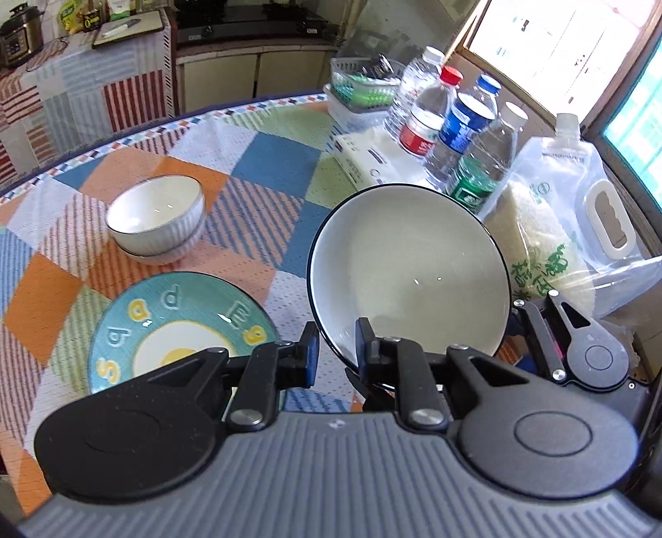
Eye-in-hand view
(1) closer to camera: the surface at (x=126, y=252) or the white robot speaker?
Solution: Can't see any white robot speaker.
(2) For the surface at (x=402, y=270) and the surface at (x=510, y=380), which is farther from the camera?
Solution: surface at (x=402, y=270)
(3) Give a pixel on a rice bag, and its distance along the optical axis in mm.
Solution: (x=550, y=248), 299 mm
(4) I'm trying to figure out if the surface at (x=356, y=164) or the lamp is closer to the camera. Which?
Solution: Not in the image.
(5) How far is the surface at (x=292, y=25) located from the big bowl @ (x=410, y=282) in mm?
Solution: 1393
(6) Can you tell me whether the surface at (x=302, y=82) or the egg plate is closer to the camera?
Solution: egg plate
